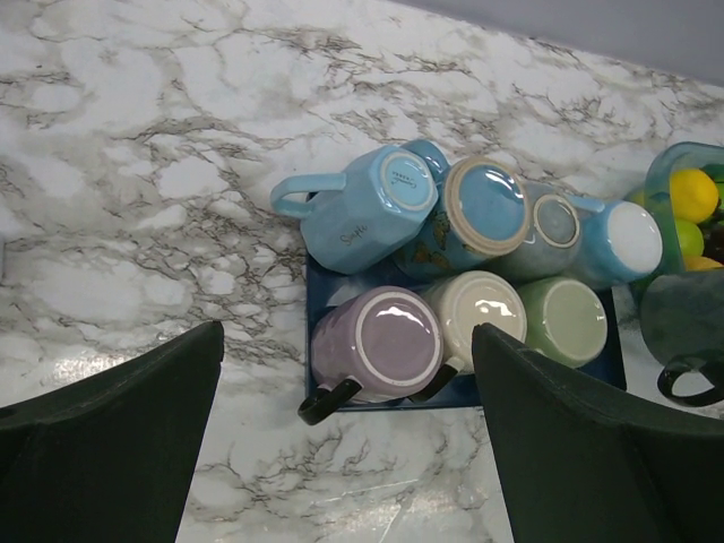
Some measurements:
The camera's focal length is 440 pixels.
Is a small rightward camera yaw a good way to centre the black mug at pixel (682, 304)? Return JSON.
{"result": "yes"}

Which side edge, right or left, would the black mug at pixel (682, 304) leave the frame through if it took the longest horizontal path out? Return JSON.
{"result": "left"}

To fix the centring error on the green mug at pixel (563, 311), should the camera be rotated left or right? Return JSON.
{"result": "right"}

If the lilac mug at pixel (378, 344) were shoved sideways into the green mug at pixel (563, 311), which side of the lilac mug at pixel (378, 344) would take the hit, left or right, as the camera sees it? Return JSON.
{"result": "right"}

